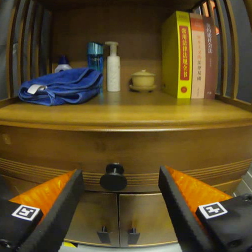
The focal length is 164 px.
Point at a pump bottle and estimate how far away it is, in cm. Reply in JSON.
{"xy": [113, 67], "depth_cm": 55.6}
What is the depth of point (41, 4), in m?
0.426
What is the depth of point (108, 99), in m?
0.421
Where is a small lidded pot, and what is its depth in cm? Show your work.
Pixel: (143, 80)
Opposite edges: (129, 80), (155, 80)
Span in pixels = 155 - 129 = 26 px
Real span ≈ 8.7 cm
Distance from the camera = focal length × real span / span in pixels = 164 × 8.7 / 26 = 54.9 cm
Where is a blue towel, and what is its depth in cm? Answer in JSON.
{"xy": [61, 87], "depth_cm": 34.8}
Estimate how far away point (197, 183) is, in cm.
10.7
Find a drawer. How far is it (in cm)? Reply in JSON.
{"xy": [122, 151], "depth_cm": 24.8}
